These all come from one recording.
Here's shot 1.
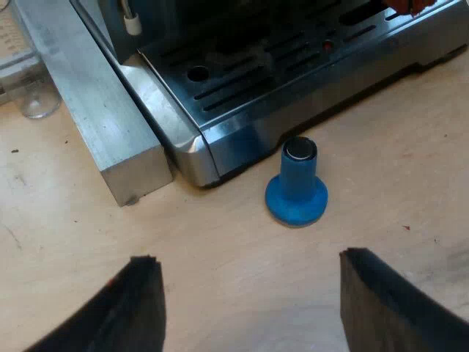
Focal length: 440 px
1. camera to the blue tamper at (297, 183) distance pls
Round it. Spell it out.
Thirty-two centimetres
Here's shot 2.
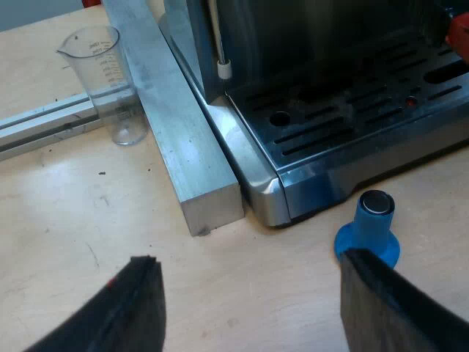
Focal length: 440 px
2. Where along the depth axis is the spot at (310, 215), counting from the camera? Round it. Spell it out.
Forty centimetres
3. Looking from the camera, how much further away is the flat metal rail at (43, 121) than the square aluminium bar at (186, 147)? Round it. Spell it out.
Eight centimetres
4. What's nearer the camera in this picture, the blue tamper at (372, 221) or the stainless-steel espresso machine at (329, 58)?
The blue tamper
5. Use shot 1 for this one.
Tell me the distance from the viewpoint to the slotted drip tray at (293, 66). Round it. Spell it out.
Thirty-eight centimetres
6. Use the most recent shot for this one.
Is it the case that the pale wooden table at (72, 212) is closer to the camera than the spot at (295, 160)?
No
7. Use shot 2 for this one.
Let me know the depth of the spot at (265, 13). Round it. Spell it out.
Thirty-eight centimetres
